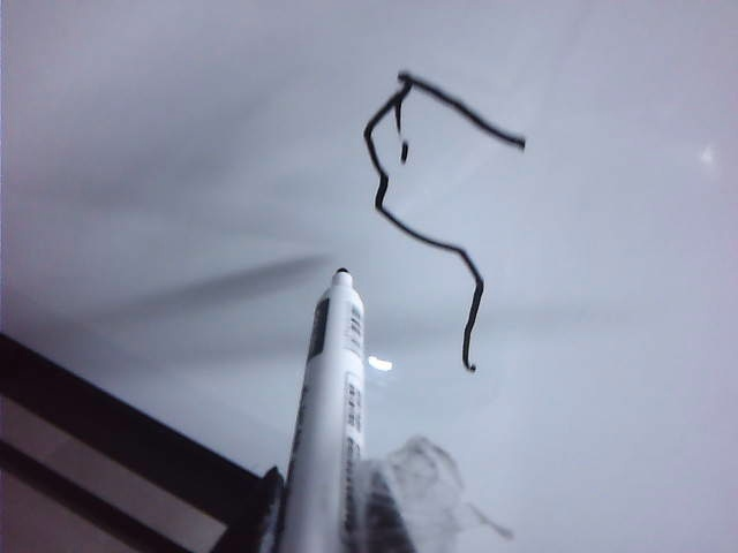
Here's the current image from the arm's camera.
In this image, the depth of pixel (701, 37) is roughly 12 centimetres.
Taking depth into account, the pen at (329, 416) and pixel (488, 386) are 12 centimetres apart.
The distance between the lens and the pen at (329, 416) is 11 centimetres.
